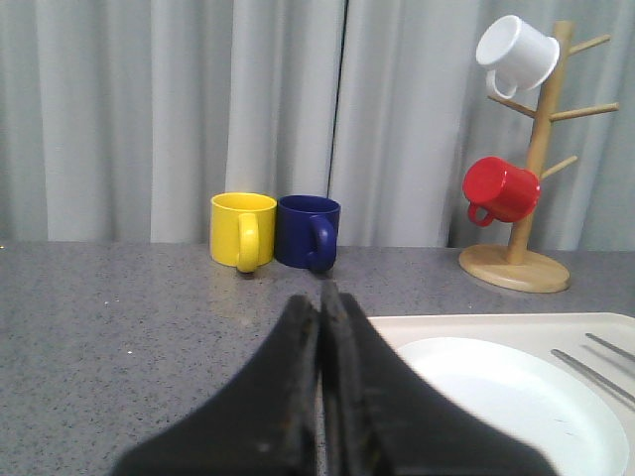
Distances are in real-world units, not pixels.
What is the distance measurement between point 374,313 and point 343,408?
18.76 inches

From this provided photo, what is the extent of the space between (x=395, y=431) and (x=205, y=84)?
67.2 cm

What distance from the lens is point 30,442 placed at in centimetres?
33.4

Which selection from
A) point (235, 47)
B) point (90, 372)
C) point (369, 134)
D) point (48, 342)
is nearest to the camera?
point (90, 372)

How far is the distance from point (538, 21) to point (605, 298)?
0.399m

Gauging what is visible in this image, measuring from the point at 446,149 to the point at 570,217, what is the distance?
25.9cm

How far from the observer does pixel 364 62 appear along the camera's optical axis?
666mm

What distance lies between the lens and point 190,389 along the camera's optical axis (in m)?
0.400

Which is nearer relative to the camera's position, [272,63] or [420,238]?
[272,63]

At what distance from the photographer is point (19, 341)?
17.59 inches

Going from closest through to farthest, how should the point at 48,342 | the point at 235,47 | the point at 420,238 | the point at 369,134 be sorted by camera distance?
1. the point at 48,342
2. the point at 235,47
3. the point at 369,134
4. the point at 420,238

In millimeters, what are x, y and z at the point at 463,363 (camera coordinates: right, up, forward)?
(135, -138, 456)

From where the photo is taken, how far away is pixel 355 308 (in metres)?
0.106

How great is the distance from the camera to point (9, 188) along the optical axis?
68.1 cm

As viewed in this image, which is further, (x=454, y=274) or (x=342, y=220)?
(x=342, y=220)

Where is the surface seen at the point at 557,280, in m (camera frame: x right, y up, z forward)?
(0.323, -0.087, 0.663)

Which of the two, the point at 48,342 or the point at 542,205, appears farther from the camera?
the point at 542,205

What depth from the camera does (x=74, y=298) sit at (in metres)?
0.529

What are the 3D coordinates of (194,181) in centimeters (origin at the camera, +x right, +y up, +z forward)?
(-17.8, 4.9, 70.1)

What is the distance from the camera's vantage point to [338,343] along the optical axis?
0.302 feet

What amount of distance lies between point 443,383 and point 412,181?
0.369m

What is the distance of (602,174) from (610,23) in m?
0.237

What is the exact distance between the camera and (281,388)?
7.4 cm
